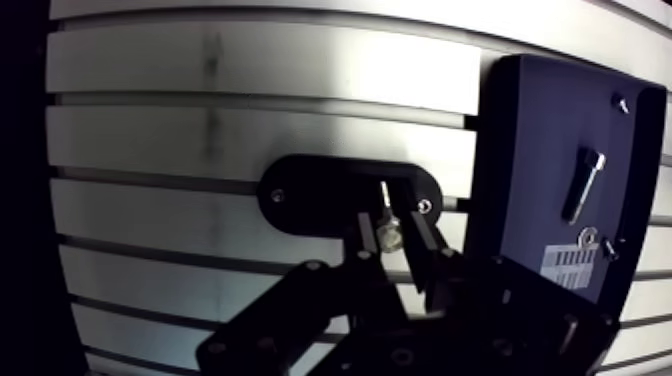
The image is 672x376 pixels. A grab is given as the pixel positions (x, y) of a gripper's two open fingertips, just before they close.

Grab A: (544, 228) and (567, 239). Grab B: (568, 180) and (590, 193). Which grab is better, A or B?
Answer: B

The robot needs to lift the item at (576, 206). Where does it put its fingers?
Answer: [[563, 178], [594, 194]]

